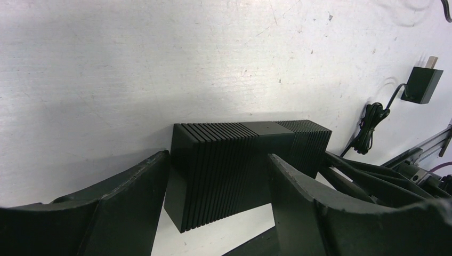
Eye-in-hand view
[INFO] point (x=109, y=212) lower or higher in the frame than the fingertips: Lower
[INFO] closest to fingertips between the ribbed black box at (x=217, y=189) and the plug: The ribbed black box
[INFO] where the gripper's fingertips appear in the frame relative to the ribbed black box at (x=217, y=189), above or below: Above
